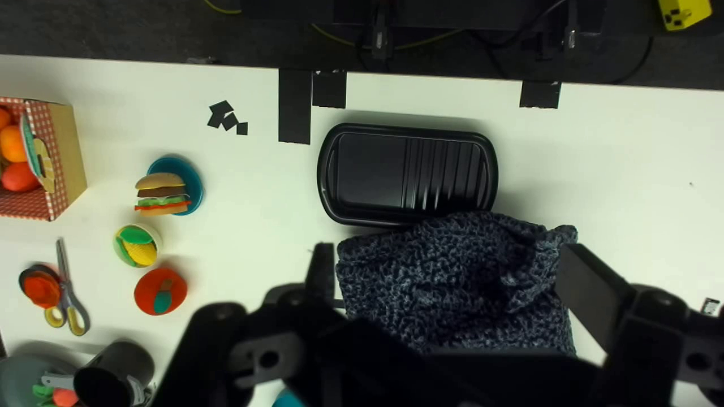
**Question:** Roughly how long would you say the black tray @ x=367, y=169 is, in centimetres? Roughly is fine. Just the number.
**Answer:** 26

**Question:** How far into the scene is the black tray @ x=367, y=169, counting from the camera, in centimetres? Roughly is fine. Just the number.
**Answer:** 63

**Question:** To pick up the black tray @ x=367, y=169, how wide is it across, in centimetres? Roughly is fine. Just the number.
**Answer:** 14

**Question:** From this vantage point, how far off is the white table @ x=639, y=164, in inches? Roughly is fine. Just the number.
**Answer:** 22

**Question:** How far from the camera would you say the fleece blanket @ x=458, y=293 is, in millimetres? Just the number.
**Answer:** 549

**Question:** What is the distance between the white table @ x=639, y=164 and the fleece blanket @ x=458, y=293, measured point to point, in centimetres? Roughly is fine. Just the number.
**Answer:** 31

